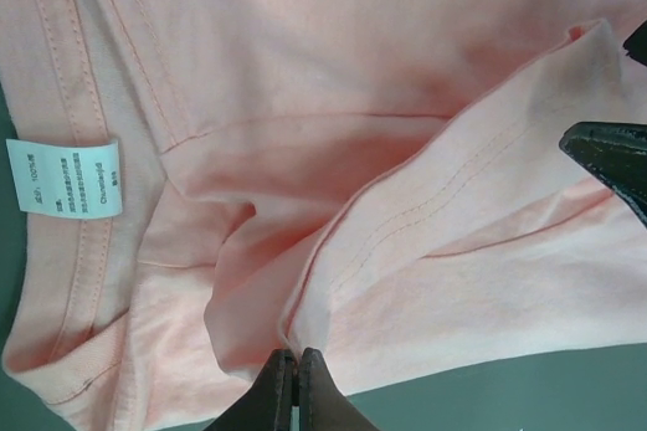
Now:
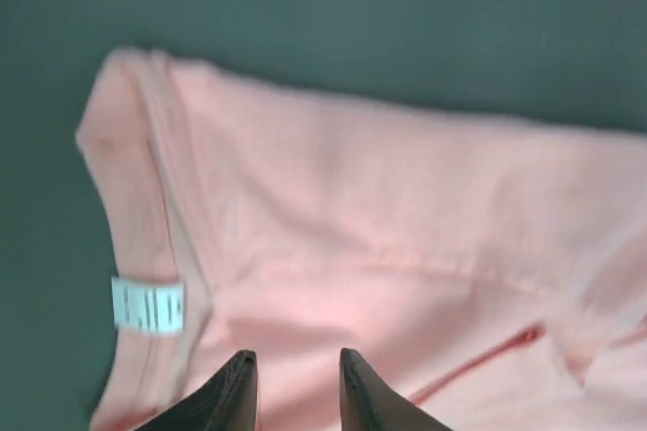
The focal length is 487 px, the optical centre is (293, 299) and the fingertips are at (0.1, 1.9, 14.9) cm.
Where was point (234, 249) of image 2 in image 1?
[192, 86]
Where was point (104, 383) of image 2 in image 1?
[16, 296]
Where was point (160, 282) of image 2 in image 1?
[83, 142]
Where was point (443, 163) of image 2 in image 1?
out of view
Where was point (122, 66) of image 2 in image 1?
out of view
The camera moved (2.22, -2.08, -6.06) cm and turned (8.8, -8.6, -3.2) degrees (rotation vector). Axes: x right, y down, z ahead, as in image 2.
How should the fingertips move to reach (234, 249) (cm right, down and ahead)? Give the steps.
Match in image 1: (192, 86)
Lens distortion: small
Without the rotation = (192, 86) rotated by (-8.8, 8.6, 3.2) degrees = (279, 170)
Disparity in y = 170 - 249 = -79 px
Pixels from centre = 170 - 299 = -129 px
Depth = (focal length * move down - pixels from centre * move ahead) / disparity = (487 * (-2.08) - (-129) * (-6.06)) / (-79) = (-1012.96 - 781.74) / (-79) = -1794.7 / (-79) = 22.7 cm
Right of the camera = (x - centre x) * depth / focal length = (234 - 293) * 22.7 / 487 = -2.8 cm
Down from the camera = (y - centre y) * depth / focal length = (249 - 299) * 22.7 / 487 = -2.3 cm
Offset = (right, down, depth) - fingertips = (-2.8, -2.3, 22.7) - (0.1, 1.9, 14.9) = (-2.9, -4.2, 7.8) cm
If I closed now, would that point be between the fingertips? no
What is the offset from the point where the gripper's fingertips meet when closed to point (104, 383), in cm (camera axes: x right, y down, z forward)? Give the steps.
Match in image 1: (16, 296)
Lens distortion: small
Without the rotation = (16, 296) rotated by (-8.8, 8.6, 3.2) degrees = (103, 356)
Disparity in y = 356 - 383 = -27 px
Pixels from centre = 356 - 299 = 57 px
Depth = (focal length * move down - pixels from centre * move ahead) / disparity = (487 * (-2.08) - 57 * (-6.06)) / (-27) = (-1012.96 - (-345.42)) / (-27) = -667.54 / (-27) = 24.7 cm
Right of the camera = (x - centre x) * depth / focal length = (104 - 293) * 24.7 / 487 = -9.6 cm
Down from the camera = (y - centre y) * depth / focal length = (383 - 299) * 24.7 / 487 = 4.3 cm
Offset = (right, down, depth) - fingertips = (-9.6, 4.3, 24.7) - (0.1, 1.9, 14.9) = (-9.7, 2.4, 9.8) cm
If I closed now, would that point be between the fingertips? no
